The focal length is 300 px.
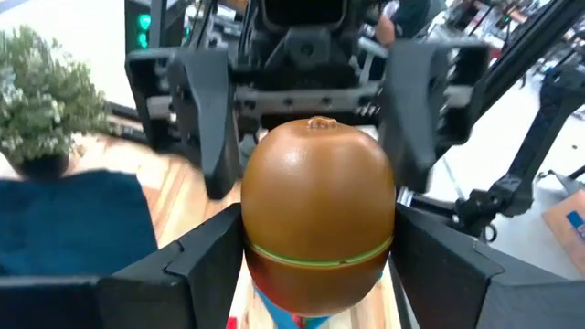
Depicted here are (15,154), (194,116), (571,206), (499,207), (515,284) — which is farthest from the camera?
(571,206)

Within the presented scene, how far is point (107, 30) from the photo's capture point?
2.264 metres

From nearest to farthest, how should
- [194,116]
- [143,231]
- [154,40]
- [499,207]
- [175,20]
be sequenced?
[194,116]
[143,231]
[499,207]
[154,40]
[175,20]

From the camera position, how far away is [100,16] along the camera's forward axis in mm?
2357

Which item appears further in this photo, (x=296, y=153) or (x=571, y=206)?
(x=571, y=206)

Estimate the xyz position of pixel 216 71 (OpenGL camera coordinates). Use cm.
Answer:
(-3.5, 4.2, -13.1)

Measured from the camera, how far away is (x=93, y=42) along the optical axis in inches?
82.88

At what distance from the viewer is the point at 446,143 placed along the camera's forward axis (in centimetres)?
17.5

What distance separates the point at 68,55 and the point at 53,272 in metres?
0.272

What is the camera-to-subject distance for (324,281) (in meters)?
0.086

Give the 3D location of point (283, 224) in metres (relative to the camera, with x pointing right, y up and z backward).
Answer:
(-0.003, -0.016, -0.082)

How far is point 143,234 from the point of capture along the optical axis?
44.7 centimetres

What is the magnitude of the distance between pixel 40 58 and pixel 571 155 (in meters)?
5.184

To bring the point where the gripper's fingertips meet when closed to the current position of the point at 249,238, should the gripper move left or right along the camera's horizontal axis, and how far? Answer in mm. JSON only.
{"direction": "left", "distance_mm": 24}

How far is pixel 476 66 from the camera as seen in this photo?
0.529 feet

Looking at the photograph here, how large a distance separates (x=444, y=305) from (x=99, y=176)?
21.22 inches

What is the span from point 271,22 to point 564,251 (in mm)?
3451

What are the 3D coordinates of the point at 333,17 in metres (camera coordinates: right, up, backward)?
(0.022, 0.085, -0.169)

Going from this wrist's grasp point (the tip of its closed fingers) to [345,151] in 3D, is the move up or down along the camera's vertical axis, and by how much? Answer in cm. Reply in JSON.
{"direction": "up", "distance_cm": 2.4}

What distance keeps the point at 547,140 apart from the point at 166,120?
68.8cm

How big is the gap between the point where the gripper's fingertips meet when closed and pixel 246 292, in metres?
0.389

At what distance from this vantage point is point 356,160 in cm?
8.4

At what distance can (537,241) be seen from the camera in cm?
252.0

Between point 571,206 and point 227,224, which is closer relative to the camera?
point 227,224

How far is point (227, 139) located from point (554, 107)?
2.179 ft

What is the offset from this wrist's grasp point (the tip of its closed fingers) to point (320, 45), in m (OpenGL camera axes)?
(0.004, 0.085, -0.051)

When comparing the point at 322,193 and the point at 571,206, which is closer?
the point at 322,193
